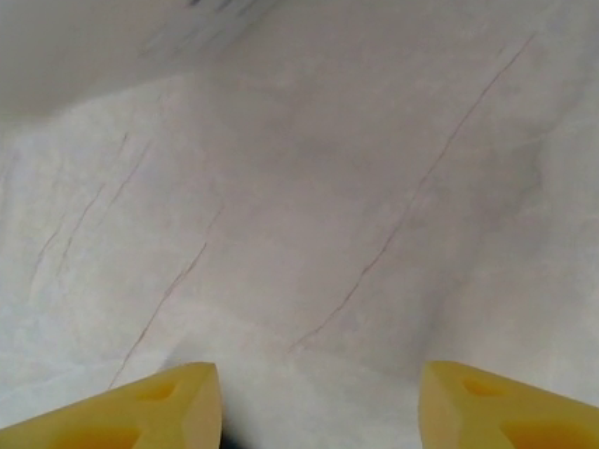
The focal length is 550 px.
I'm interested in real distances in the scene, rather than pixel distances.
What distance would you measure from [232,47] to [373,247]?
0.058 metres

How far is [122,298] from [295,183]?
0.181 ft

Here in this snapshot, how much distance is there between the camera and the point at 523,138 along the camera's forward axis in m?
0.112

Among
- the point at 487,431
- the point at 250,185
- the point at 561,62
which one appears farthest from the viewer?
the point at 250,185

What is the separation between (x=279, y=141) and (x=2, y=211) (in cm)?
8.3

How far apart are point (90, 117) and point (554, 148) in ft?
0.366

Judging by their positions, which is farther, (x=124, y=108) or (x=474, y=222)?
(x=124, y=108)

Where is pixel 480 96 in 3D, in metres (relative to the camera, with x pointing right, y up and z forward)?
(0.038, 0.027, 0.114)

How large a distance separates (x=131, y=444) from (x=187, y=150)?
0.078 m

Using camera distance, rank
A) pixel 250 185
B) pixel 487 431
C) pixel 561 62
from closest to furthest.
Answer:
pixel 487 431
pixel 561 62
pixel 250 185

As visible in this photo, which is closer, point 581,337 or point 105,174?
point 581,337

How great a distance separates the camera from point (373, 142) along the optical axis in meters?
0.121

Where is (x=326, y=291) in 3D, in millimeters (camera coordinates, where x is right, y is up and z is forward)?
(6, -15, 128)

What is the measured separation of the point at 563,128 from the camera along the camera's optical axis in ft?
0.361

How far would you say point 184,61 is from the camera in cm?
12.1

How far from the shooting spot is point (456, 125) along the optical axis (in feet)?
0.381

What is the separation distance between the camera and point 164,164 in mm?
137

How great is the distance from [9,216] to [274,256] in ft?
0.254

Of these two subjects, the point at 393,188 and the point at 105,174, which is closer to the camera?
the point at 393,188

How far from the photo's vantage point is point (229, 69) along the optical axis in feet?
0.425

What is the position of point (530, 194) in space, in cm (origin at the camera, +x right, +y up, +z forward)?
(4.8, 0.6, 11.3)

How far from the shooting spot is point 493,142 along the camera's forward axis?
11.4 cm

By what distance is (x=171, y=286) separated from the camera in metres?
0.139
